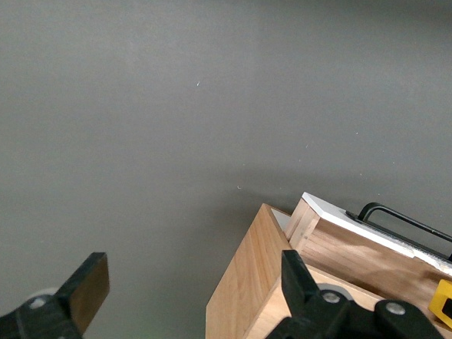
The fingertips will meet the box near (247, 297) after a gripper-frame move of 5.9 centimeters right, 17.0 centimeters down and 26.6 centimeters forward.
